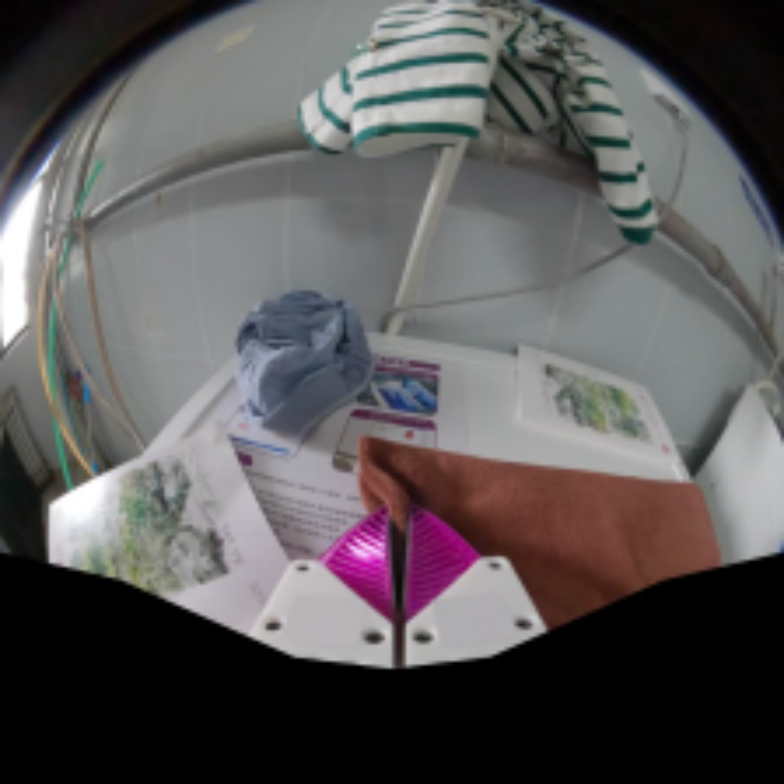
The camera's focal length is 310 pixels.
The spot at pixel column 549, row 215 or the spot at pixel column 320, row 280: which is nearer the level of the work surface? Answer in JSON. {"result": "spot at pixel column 320, row 280"}
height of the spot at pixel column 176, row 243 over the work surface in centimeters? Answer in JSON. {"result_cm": 12.0}
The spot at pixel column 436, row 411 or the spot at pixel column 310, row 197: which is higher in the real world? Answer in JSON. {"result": "spot at pixel column 310, row 197"}
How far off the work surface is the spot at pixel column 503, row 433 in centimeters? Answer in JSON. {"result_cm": 0.0}
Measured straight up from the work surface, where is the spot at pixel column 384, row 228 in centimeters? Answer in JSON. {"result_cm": 14.2}
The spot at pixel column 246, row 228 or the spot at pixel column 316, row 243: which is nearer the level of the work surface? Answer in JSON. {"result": "spot at pixel column 316, row 243"}
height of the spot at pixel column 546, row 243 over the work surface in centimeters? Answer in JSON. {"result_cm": 17.0}
